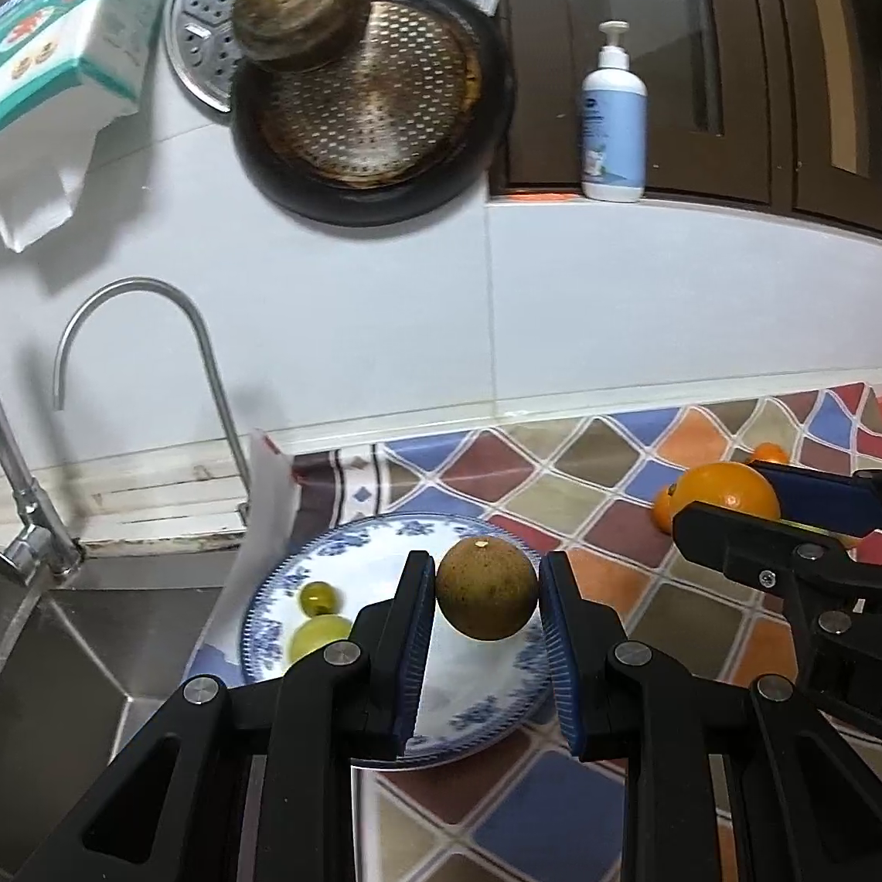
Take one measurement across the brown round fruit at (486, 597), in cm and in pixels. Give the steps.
Real span ~ 2.9 cm
Endpoints: (484, 535), (489, 642)
Apparent span = sqrt((489 - 484)**2 + (642 - 535)**2) = 107 px
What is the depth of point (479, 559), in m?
0.120
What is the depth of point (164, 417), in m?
0.405
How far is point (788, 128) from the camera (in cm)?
41.6
